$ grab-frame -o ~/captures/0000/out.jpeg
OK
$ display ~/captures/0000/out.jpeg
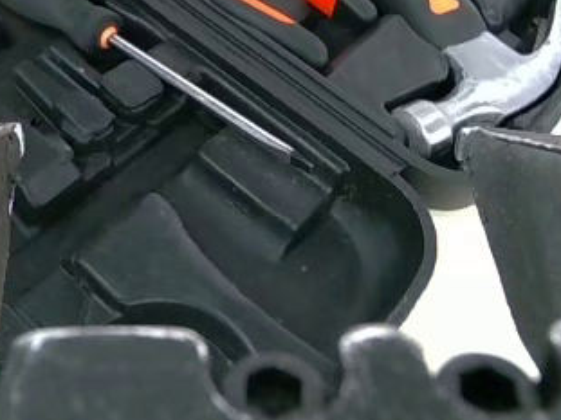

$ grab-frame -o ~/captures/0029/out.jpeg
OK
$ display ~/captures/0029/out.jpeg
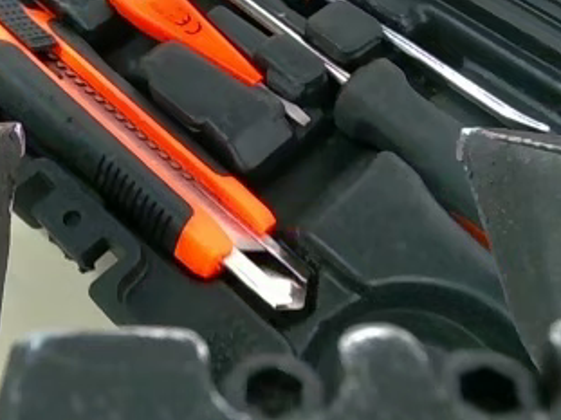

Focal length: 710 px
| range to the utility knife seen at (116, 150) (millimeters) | 189 |
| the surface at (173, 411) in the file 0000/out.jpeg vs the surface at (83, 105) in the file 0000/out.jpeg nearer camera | surface at (173, 411) in the file 0000/out.jpeg |
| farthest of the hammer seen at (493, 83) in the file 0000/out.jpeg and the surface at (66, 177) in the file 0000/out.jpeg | hammer seen at (493, 83) in the file 0000/out.jpeg |
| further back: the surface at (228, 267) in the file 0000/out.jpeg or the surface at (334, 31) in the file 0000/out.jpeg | surface at (334, 31) in the file 0000/out.jpeg |
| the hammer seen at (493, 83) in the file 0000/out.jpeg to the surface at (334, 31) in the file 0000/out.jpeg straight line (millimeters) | 64 |
